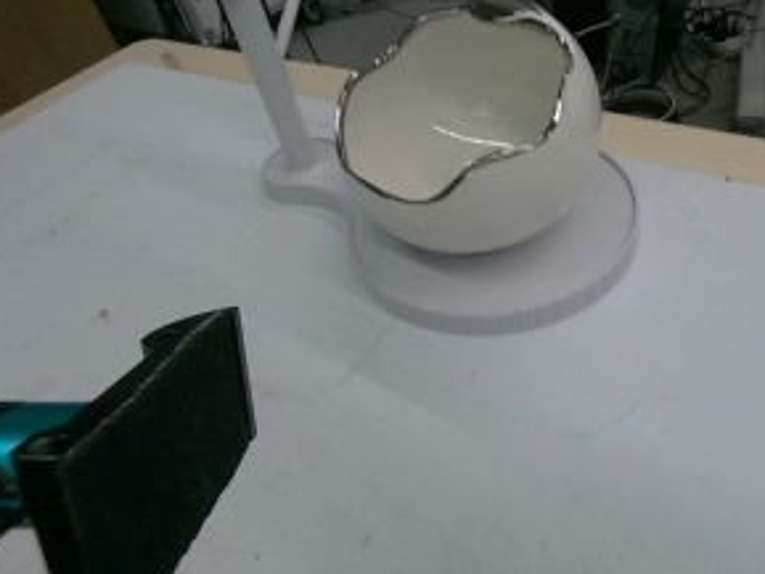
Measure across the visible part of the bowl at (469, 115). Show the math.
Real size ~ 12.2 cm
Opposite edges: (371, 218), (575, 45)
Size in pixels = sqrt((575 - 371)**2 + (218 - 45)**2) = 267 px
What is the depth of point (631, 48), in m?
1.60
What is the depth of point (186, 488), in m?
0.07
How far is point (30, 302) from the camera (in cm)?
35.6
